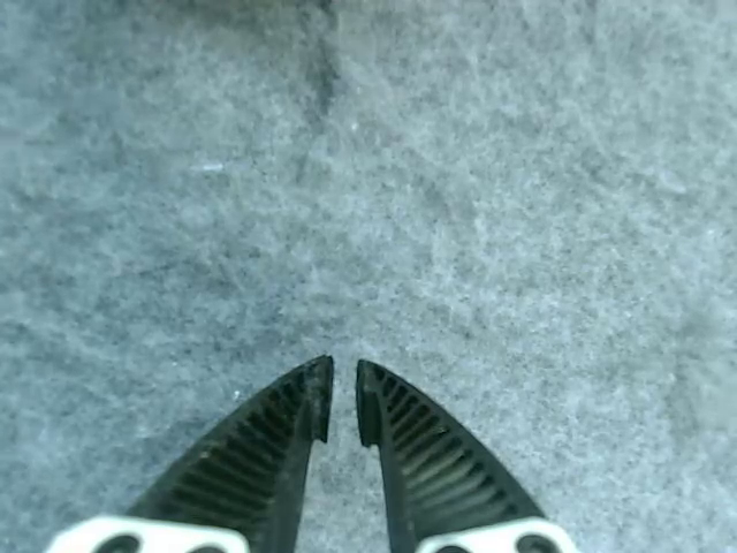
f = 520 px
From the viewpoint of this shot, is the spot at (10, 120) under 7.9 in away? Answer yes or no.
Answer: yes
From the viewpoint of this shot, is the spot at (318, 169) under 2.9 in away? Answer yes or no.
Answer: no
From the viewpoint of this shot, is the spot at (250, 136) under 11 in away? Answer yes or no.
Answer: yes
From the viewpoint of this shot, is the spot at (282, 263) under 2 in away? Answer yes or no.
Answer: no
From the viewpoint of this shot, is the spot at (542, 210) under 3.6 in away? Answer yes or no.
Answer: no
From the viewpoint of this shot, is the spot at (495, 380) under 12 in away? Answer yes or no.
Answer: yes
